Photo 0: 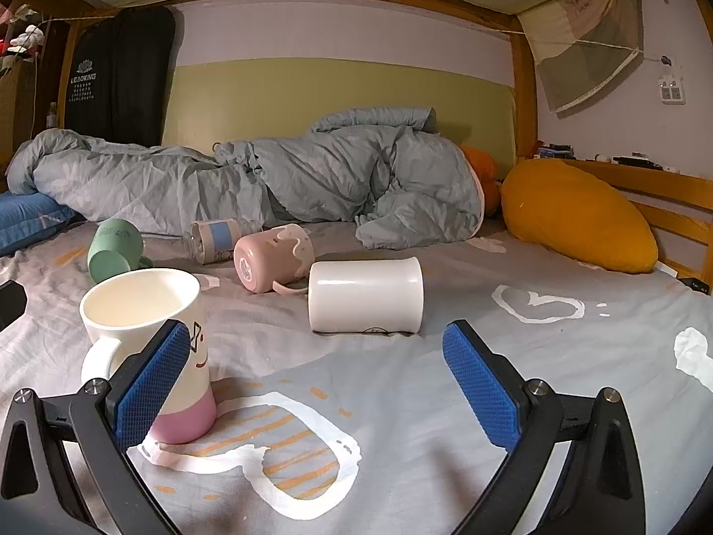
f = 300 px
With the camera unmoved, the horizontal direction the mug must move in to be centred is right.
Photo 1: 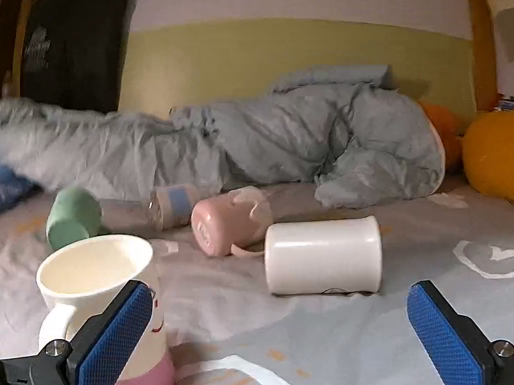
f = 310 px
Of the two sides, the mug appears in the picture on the left.
